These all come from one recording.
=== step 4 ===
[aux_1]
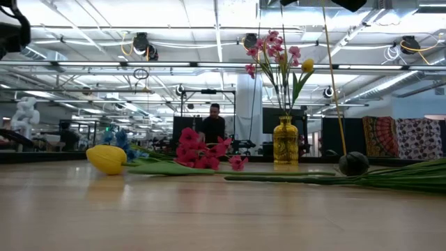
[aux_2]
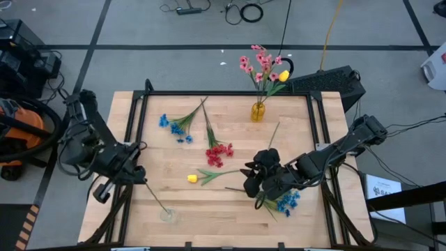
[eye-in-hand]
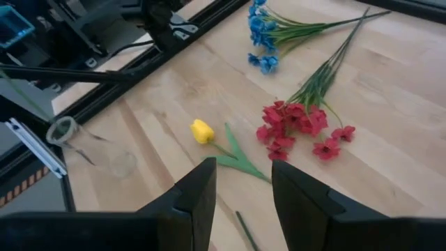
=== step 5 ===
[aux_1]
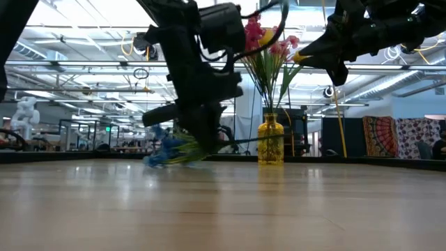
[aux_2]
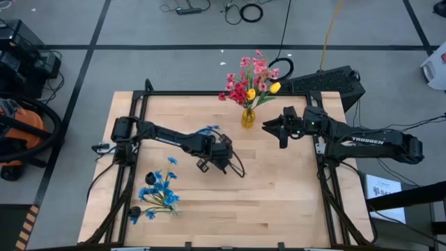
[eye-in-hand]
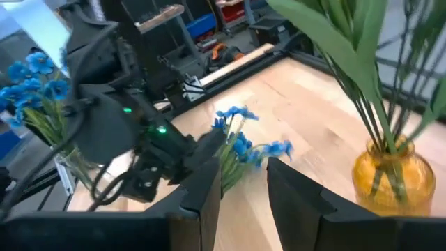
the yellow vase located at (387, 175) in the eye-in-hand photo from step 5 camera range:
0.196 m
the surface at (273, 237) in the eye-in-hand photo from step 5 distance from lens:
0.301 m
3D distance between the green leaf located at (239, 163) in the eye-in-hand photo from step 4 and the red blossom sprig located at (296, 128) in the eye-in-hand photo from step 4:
0.109 m
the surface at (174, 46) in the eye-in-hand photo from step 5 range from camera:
3.470 m
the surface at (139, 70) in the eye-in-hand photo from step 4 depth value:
0.559 m
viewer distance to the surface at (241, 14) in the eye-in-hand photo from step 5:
3.962 m
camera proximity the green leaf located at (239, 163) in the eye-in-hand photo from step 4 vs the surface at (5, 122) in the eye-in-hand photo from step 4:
The green leaf located at (239, 163) in the eye-in-hand photo from step 4
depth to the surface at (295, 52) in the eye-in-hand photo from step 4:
0.466 m
